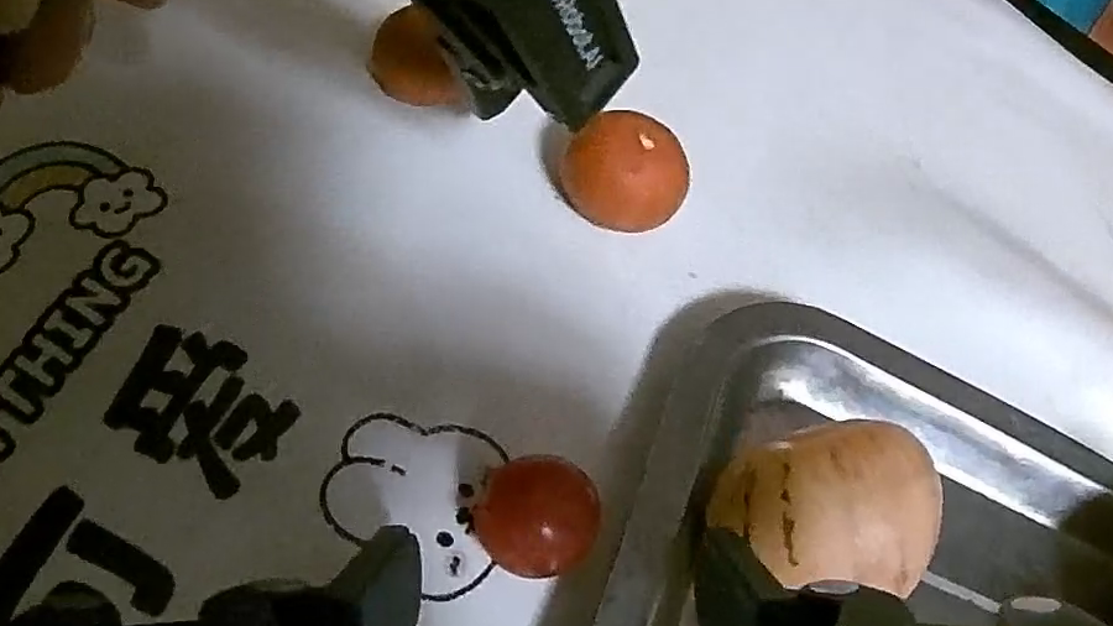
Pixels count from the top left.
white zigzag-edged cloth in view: N
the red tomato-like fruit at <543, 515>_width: 26 mm
